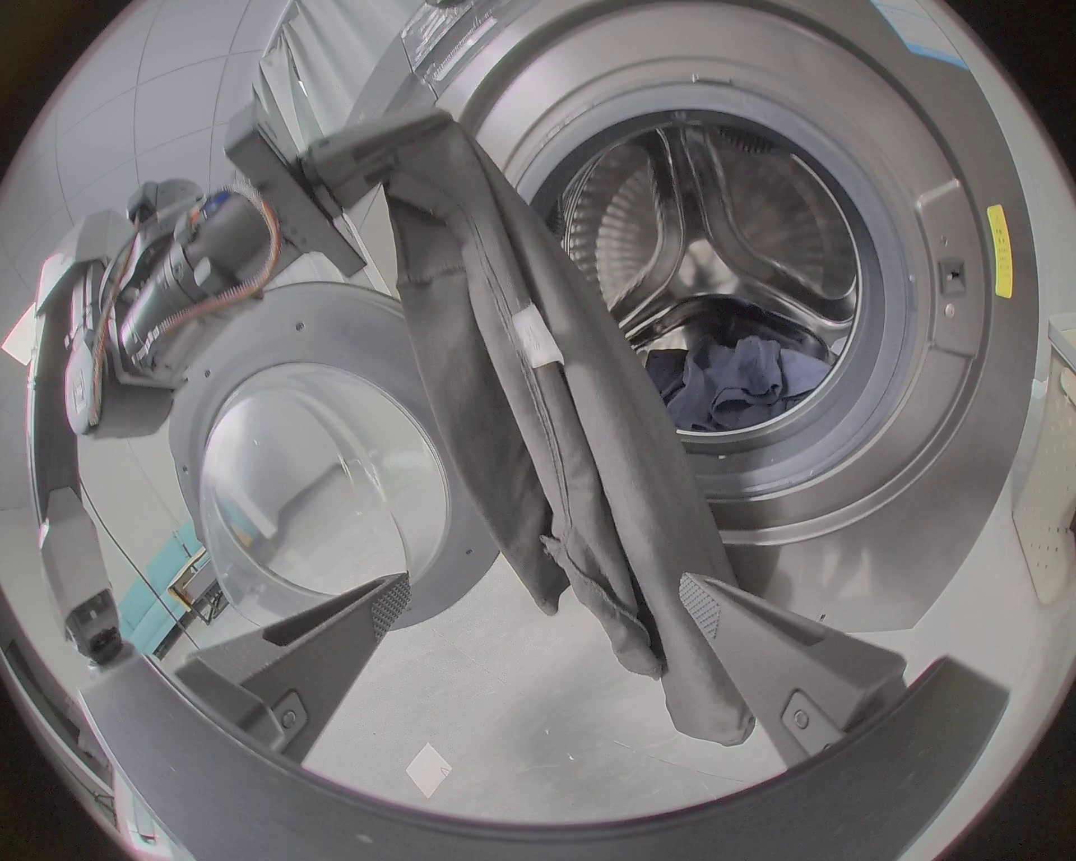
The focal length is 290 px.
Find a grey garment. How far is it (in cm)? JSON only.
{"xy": [569, 458], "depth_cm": 13.4}
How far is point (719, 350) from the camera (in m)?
0.375
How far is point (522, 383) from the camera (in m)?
0.125
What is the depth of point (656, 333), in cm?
47.7
